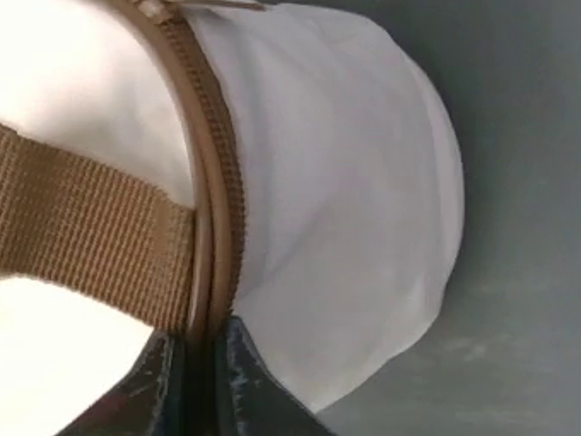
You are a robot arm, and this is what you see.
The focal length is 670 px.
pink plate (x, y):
Not found
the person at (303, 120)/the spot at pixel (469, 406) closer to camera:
Can't see any person
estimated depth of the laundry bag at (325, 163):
17.3 centimetres
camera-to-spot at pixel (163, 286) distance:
12.9 centimetres
